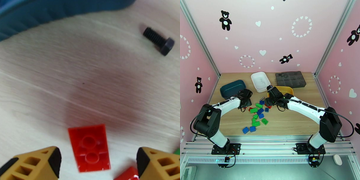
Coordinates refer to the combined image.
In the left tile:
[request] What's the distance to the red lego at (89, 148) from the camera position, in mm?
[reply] It's roughly 101 millimeters from the lens.
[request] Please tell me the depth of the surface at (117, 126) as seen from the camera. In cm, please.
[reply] 12.0 centimeters.
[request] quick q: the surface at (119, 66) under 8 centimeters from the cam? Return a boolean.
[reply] False
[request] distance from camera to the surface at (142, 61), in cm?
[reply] It's 11.9 centimeters away.
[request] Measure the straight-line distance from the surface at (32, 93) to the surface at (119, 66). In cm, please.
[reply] approx 9.7 centimeters
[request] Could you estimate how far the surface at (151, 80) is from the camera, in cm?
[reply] I'd say 11.8 centimeters.
